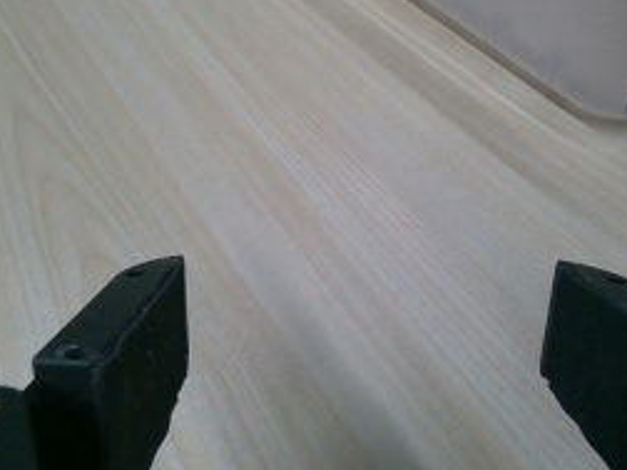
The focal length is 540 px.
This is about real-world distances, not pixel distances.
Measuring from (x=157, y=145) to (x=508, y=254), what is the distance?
126mm

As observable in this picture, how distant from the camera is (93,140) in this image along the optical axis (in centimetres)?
20.4

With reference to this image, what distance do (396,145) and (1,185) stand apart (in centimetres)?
14.4

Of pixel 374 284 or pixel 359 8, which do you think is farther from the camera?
pixel 359 8

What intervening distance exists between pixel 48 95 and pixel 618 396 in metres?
0.23

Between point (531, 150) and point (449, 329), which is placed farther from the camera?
point (531, 150)

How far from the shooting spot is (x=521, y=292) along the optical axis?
5.86 inches

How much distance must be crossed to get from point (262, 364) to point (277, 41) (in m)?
0.13

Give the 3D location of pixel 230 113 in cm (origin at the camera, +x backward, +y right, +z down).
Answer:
(-20.1, -3.1, -4.5)

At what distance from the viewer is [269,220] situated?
0.17 metres

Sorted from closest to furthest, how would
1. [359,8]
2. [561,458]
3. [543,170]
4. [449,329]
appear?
[561,458]
[449,329]
[543,170]
[359,8]

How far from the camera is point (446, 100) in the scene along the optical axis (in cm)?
19.0

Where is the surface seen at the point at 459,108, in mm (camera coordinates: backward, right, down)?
(-187, 50, -44)

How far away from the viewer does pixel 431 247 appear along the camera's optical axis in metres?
0.16

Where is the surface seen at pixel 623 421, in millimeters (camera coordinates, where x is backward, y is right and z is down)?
(-77, 45, 27)

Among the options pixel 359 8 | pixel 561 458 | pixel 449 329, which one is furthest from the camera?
pixel 359 8

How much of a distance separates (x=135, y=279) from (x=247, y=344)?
0.07 m

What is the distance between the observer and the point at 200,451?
5.41 inches

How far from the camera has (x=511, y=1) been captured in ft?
0.55

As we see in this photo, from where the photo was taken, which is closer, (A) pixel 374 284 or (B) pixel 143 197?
(A) pixel 374 284

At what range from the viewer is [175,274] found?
0.297 ft

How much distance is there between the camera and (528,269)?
152mm

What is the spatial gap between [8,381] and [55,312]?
0.077ft
